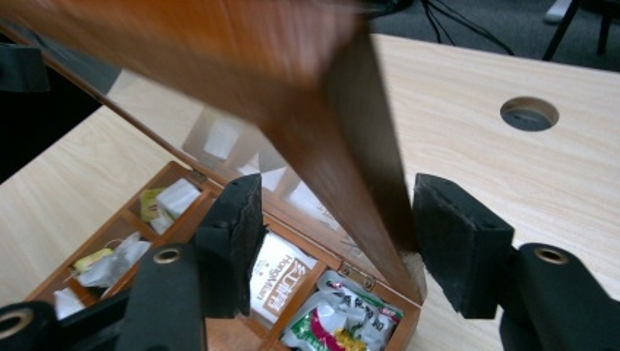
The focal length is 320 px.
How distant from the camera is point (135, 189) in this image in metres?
0.38

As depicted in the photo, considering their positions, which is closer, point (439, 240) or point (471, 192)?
point (439, 240)

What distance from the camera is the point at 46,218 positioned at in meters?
0.38

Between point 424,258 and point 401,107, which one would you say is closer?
point 424,258

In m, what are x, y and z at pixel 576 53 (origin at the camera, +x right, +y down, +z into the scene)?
(0.978, -0.448, 1.148)

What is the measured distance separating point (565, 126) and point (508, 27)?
132.3 cm

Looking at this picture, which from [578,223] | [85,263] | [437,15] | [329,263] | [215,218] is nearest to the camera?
[215,218]

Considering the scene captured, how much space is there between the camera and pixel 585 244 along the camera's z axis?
23.2 centimetres

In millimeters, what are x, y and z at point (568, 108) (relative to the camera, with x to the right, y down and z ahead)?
(250, -65, 303)

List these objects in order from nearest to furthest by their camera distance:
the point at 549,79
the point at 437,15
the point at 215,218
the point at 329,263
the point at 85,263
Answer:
the point at 215,218 < the point at 329,263 < the point at 85,263 < the point at 549,79 < the point at 437,15

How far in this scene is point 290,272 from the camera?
0.23 m

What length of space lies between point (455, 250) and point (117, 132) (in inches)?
19.56

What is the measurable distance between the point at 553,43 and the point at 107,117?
1.09 metres

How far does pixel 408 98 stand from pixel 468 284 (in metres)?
0.32

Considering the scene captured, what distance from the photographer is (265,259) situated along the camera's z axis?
0.778ft

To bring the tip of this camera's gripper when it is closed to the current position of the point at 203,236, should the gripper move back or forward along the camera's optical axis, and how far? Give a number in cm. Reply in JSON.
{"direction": "back", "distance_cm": 4.3}

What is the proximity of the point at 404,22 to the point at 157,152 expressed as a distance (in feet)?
4.83

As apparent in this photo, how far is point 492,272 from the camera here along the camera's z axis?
0.234ft

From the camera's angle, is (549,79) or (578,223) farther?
(549,79)

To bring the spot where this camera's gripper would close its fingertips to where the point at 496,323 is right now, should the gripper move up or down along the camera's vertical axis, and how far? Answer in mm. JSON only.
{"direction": "down", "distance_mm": 93}

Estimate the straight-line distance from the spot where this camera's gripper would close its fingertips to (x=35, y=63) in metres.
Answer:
0.18

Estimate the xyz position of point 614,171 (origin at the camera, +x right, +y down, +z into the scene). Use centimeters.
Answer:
(25.1, -0.4, 25.8)

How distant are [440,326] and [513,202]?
0.12m

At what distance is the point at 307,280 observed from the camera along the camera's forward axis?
21.0 centimetres

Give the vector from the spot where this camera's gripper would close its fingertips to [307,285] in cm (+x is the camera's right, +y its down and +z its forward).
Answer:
(-1.0, 6.4, 9.5)

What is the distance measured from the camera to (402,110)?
0.35 meters

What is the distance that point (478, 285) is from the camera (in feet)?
0.24
